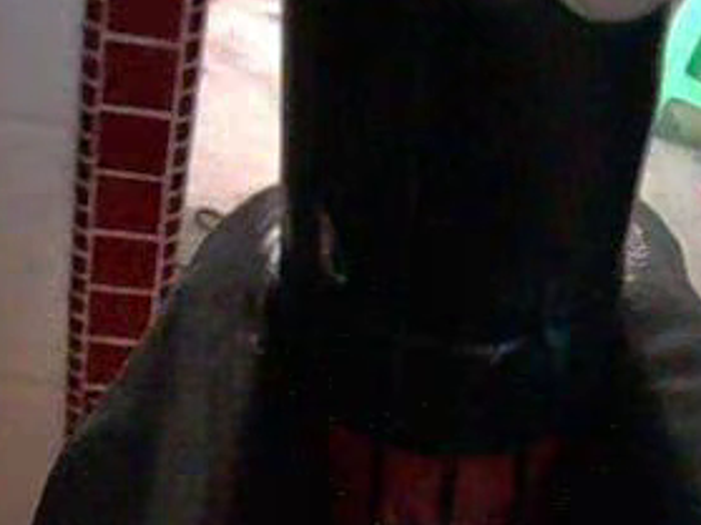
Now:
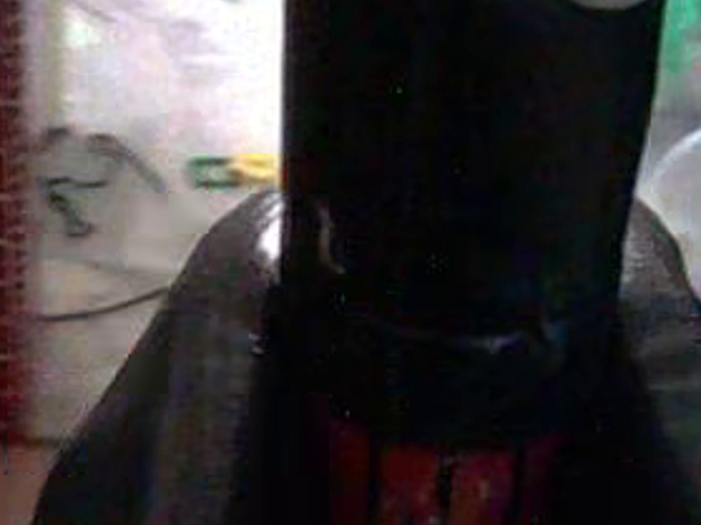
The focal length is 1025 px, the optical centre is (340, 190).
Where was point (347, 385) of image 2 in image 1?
on the gripper
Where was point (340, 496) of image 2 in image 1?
on the gripper
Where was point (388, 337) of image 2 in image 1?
on the gripper
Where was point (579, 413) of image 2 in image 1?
on the gripper
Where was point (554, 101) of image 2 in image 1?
on the gripper
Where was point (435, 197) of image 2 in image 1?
on the gripper
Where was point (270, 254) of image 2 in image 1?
on the gripper
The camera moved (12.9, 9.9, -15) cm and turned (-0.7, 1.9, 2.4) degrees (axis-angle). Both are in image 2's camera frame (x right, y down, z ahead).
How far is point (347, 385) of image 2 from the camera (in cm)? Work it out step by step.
Same point in image 1: it moves with the camera, so can't triangulate
Estimated depth ≈ 6.7 cm
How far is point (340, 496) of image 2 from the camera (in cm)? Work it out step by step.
Same point in image 1: it moves with the camera, so can't triangulate
Estimated depth ≈ 7.3 cm
